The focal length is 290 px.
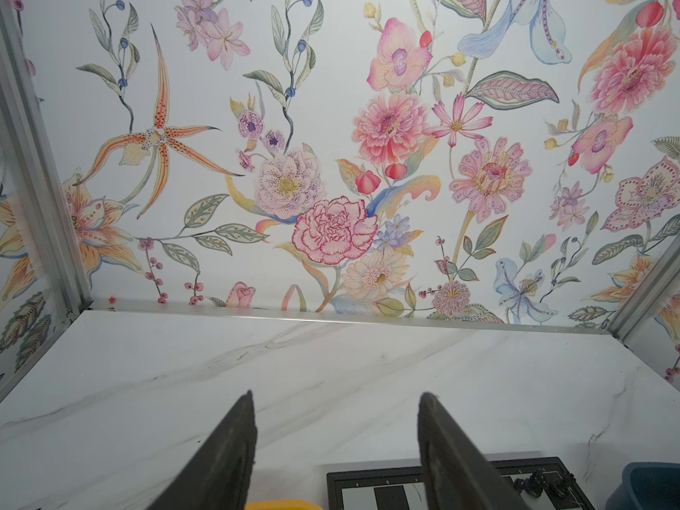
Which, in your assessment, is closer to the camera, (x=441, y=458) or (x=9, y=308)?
(x=441, y=458)

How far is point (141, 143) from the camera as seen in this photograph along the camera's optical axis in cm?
42.0

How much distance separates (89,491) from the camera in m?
0.29

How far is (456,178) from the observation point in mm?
521

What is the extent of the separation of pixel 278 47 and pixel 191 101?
0.14 m

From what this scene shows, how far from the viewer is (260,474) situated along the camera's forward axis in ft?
1.09

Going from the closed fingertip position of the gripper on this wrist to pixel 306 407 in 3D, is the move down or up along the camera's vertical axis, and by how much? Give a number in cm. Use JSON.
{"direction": "down", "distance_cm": 15.2}

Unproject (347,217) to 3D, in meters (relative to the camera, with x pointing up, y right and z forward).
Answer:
(0.065, 0.013, 0.526)

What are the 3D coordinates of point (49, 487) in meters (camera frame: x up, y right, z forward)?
(-0.218, -0.292, 0.290)

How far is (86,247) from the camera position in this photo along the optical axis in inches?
18.94

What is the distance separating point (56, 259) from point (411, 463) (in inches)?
23.69

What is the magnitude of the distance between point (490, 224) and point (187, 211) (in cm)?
56.8

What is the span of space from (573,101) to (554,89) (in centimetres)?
4.4

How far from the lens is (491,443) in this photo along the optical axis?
0.41m

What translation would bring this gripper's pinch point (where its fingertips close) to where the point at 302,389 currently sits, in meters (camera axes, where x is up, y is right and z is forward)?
(-0.138, -0.055, 0.336)

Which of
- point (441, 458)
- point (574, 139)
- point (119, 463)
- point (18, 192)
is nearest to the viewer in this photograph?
point (441, 458)

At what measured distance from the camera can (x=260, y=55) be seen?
0.39m

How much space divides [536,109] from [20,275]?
844 millimetres

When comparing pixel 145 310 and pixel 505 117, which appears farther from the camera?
pixel 145 310

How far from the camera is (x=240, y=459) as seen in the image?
81 mm

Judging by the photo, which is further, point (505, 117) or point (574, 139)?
point (574, 139)

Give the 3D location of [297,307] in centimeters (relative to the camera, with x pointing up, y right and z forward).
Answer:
(-10.0, -8.9, 59.7)

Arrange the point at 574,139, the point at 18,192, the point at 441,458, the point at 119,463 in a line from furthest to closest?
the point at 574,139, the point at 18,192, the point at 119,463, the point at 441,458

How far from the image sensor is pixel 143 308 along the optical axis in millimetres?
532

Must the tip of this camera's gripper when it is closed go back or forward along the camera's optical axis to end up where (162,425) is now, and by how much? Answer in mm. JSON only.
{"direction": "forward", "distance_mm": 261}

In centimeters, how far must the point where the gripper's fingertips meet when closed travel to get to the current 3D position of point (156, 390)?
40.4

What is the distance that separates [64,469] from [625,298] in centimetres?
107.8
